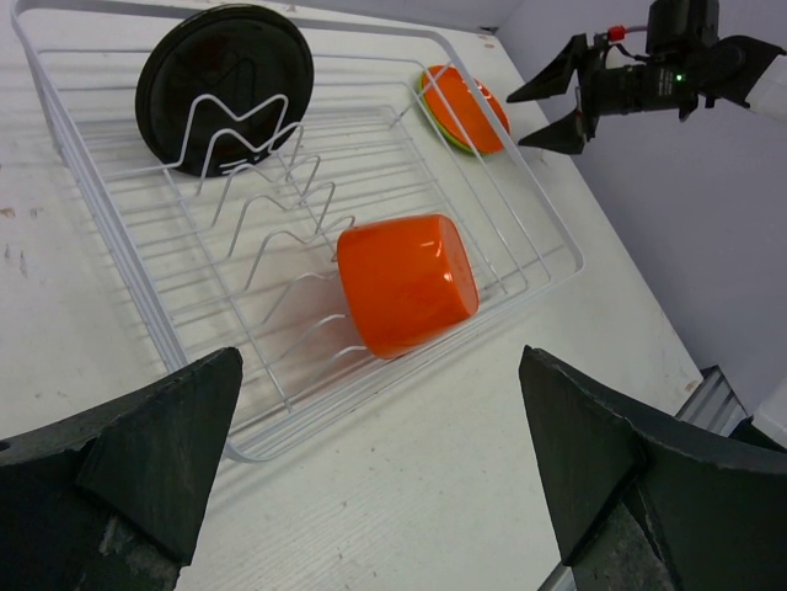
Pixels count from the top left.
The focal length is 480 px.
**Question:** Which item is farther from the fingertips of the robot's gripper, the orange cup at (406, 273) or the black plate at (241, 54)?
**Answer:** the black plate

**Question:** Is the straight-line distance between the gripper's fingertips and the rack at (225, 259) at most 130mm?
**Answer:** no

